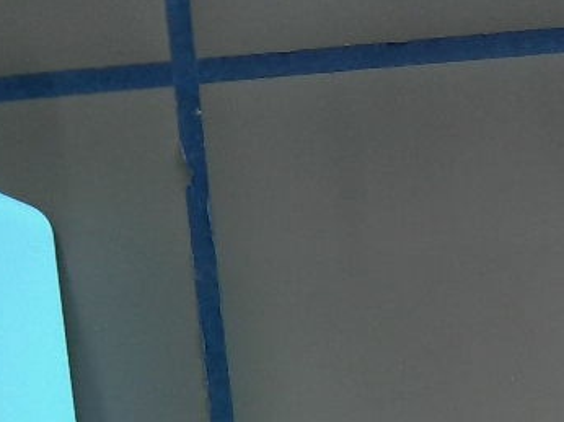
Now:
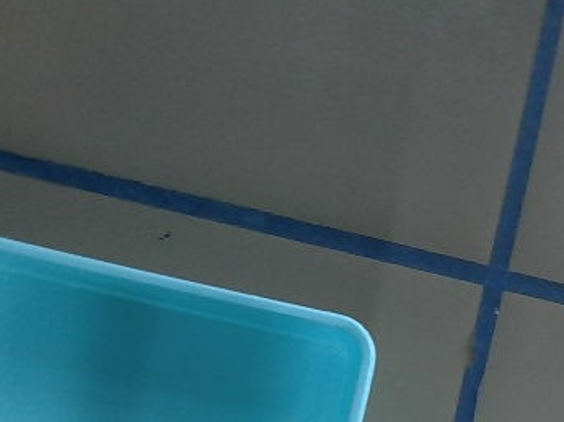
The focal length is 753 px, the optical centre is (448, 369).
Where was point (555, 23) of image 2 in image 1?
out of view
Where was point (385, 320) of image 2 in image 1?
[76, 163]
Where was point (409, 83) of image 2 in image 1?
out of view
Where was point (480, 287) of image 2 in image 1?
[170, 90]
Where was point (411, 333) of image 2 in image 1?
[110, 168]
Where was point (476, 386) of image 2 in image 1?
[205, 206]
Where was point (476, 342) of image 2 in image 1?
[188, 155]
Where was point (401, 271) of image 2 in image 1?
[74, 101]
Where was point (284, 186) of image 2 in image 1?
out of view
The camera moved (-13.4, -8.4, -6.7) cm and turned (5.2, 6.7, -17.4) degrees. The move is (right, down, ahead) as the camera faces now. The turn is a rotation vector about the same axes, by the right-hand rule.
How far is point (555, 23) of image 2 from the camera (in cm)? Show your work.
Match in image 1: out of view, so can't triangulate
Estimated depth ≈ 38.5 cm
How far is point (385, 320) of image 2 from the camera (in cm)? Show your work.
Match in image 1: (76, 163)
Lens distortion: small
With the camera's turn undone = (76, 163) rotated by (-5.2, -6.7, 17.4) degrees = (46, 106)
Parallax in x = 46 - 385 = -339 px
Pixels from centre = 46 - 448 = -402 px
Depth = (focal length * move right - pixels from centre * move ahead) / parallax = (753 * (-13.4) - (-402) * (-6.7)) / (-339) = (-10090.2 - 2693.4) / (-339) = -12783.6 / (-339) = 37.7 cm
